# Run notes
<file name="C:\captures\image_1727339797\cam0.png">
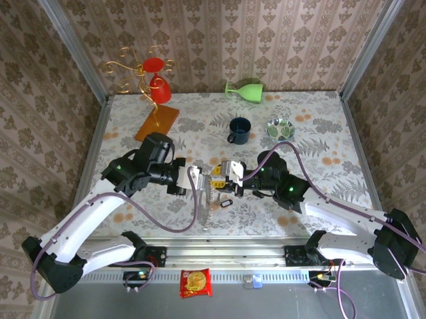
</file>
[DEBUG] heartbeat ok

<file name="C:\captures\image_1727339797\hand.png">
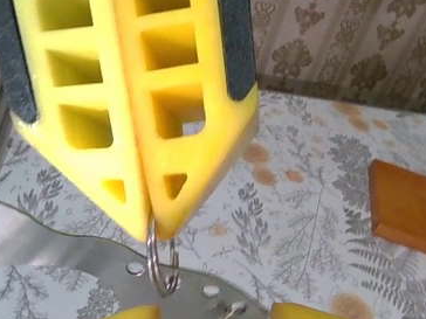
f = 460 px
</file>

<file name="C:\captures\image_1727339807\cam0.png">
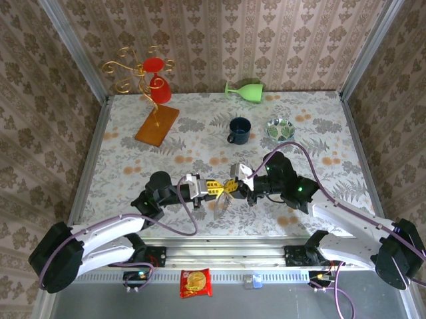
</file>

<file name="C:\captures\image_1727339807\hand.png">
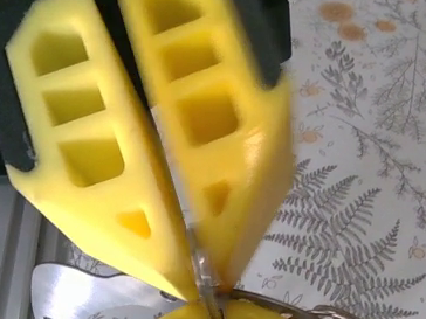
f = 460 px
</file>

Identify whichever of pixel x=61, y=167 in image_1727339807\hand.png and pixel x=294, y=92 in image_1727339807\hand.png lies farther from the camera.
Farther: pixel x=294, y=92 in image_1727339807\hand.png

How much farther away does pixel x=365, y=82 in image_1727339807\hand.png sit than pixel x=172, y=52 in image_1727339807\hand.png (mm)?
Pixel x=365, y=82 in image_1727339807\hand.png is farther by 338 millimetres.

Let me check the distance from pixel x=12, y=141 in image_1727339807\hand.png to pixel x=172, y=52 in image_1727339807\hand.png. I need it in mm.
Roughly 35 millimetres.

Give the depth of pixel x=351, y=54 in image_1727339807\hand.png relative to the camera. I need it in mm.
Around 455 millimetres.

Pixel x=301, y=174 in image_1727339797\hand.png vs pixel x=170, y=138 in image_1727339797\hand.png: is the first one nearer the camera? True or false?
False

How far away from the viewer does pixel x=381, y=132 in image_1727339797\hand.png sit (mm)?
That's 661 millimetres.

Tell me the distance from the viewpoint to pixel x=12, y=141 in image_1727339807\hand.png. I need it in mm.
Roughly 86 millimetres.

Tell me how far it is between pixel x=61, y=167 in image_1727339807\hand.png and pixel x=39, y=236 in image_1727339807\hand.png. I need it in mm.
Roughly 278 millimetres.

